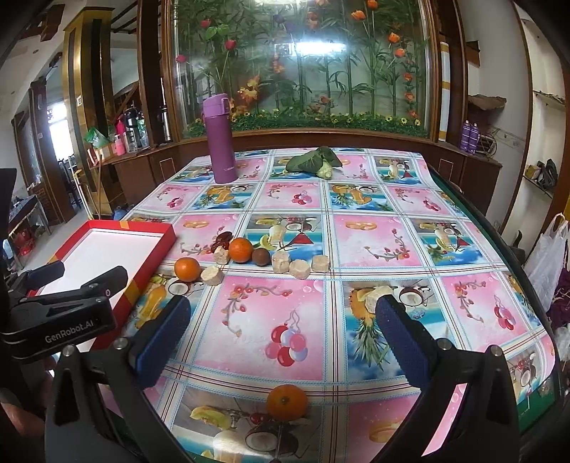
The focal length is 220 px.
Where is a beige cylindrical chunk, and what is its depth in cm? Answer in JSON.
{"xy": [280, 261], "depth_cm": 26.9}
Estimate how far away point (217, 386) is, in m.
0.16
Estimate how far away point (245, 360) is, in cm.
18.1
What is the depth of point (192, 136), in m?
1.38
